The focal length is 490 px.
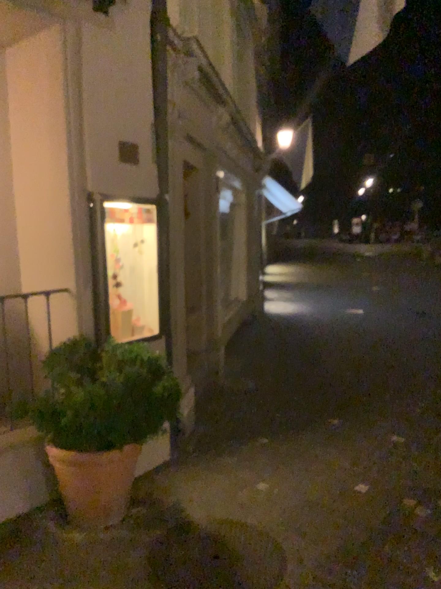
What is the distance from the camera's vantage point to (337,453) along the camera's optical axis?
3910 mm

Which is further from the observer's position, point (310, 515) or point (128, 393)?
point (310, 515)

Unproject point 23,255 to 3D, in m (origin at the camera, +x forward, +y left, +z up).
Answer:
(3.44, 1.37, 0.23)

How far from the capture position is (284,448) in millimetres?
3994

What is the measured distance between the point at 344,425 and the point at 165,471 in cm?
179

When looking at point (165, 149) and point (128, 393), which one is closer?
point (128, 393)

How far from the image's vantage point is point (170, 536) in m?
2.74

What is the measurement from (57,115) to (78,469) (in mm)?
2136

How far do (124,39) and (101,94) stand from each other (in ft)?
1.40

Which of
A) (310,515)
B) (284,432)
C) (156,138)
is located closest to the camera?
(310,515)

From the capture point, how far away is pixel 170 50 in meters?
3.58

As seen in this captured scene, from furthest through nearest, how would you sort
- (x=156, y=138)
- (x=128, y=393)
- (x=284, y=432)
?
(x=284, y=432)
(x=156, y=138)
(x=128, y=393)

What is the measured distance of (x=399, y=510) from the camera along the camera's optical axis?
3059mm

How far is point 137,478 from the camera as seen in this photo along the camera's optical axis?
3395 millimetres

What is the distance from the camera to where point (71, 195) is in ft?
10.1

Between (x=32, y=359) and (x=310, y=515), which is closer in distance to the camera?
(x=310, y=515)

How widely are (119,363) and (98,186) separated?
1.16 meters

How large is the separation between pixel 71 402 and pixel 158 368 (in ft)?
1.78

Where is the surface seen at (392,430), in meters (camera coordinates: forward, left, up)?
(4.38, -1.53, -1.26)

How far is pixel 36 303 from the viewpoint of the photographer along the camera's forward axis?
11.1 feet

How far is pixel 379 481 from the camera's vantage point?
345 centimetres

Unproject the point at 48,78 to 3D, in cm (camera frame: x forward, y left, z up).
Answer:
(313, 108, 132)

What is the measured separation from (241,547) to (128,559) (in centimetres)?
59
